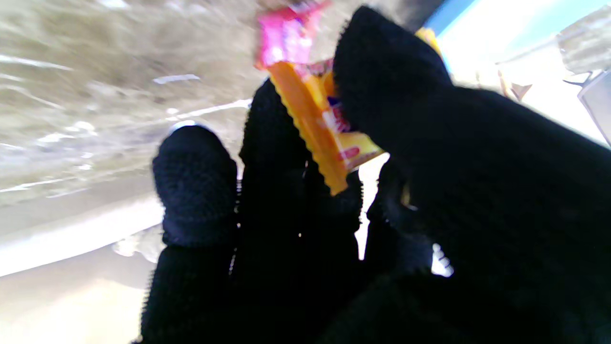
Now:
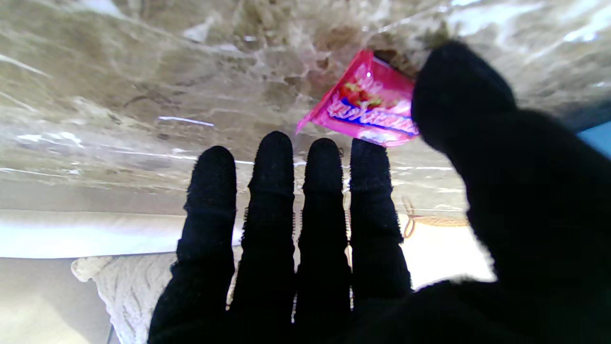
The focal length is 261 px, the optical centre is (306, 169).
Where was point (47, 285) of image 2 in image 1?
[100, 270]
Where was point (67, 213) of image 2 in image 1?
[89, 208]
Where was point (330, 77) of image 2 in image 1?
[268, 11]
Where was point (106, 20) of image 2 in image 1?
[115, 12]
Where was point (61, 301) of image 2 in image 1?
[118, 277]
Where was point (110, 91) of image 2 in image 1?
[117, 69]
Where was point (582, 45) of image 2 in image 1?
out of view
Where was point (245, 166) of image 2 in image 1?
[227, 108]
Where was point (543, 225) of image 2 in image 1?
on the gripper
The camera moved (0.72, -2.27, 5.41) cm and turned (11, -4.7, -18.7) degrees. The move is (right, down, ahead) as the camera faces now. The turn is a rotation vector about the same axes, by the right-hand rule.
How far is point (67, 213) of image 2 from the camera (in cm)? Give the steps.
In image 1: (89, 208)
Lens distortion: small
Without the rotation = (89, 208) rotated by (-11, 4.7, 18.7) degrees = (110, 189)
Parallax in x = 110 - 67 = 43 px
Pixels from centre = 110 - 306 = -196 px
Depth = (focal length * move right - pixels from centre * move ahead) / parallax = (261 * 0.72 - (-196) * 5.41) / 43 = (187.92 - (-1060.36)) / 43 = 1248.28 / 43 = 29.0 cm
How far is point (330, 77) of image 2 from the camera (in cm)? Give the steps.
In image 1: (268, 11)
Lens distortion: small
Without the rotation = (268, 11) rotated by (-11, 4.7, 18.7) degrees = (332, 72)
Parallax in y = 72 - 77 = -5 px, too small to triangulate
Estimated depth ≈ 9.0 cm
